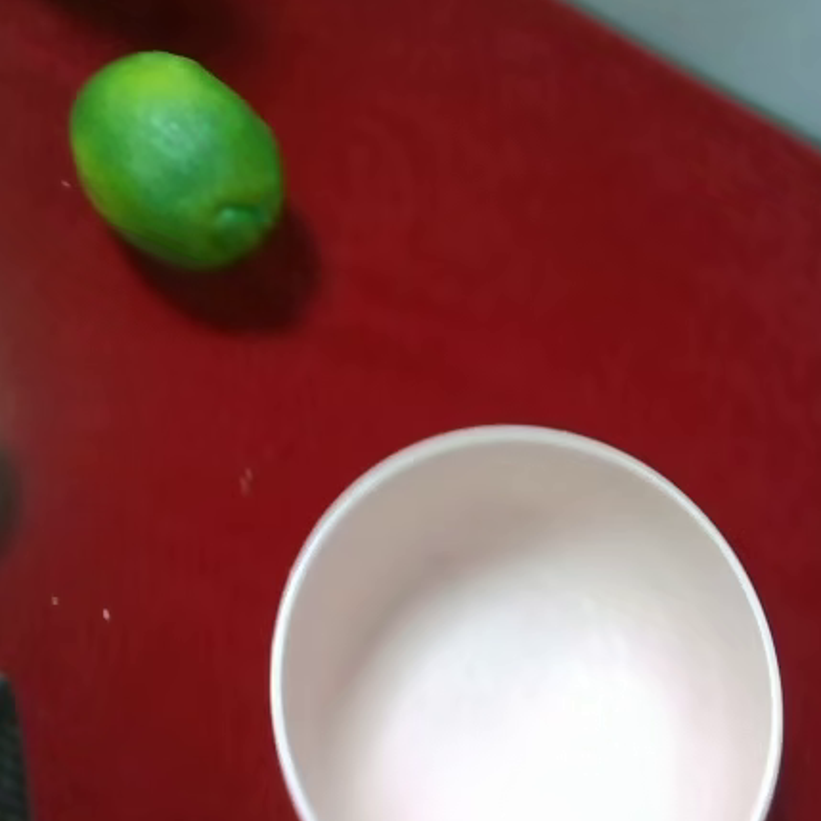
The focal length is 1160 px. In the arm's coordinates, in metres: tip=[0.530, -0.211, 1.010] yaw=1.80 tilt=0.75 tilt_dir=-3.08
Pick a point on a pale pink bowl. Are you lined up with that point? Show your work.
Pale pink bowl: at (527, 703)
Spot straight below the gripper: (315, 809)
Error right in the image ≈ 0.075 m
Error up in the image ≈ 0.036 m
Image right, in the arm's axes = (cos(yaw), sin(yaw)) = (cos(1.80), sin(1.80)) = (-0.227, 0.974)
Image up, in the arm's axes = (-sin(yaw), cos(yaw)) = (-0.974, -0.227)
Move = error right * image right + error up * image up = 0.075 * (-0.227, 0.974) + 0.036 * (-0.974, -0.227) = (-0.052, 0.065) m
Target = tip + move = (0.530, -0.211) + (-0.052, 0.065) = (0.478, -0.146) m
Distance to move = sqrt((-0.052)^2 + 0.065^2) = 0.083 m
Lined up (within 0.02 m)? 0.083 >= 0.02, so no
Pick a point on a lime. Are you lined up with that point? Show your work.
Lime: at (178, 163)
Spot straight below the gripper: (315, 809)
Error right in the image ≈ -0.049 m
Error up in the image ≈ 0.200 m
Image right, in the arm's axes = (cos(yaw), sin(yaw)) = (cos(1.80), sin(1.80)) = (-0.227, 0.974)
Image up, in the arm's axes = (-sin(yaw), cos(yaw)) = (-0.974, -0.227)
Move = error right * image right + error up * image up = -0.049 * (-0.227, 0.974) + 0.200 * (-0.974, -0.227) = (-0.184, -0.093) m
Target = tip + move = (0.530, -0.211) + (-0.184, -0.093) = (0.346, -0.304) m
Distance to move = sqrt((-0.184)^2 + (-0.093)^2) = 0.206 m
Lined up (within 0.02 m)? 0.206 >= 0.02, so no
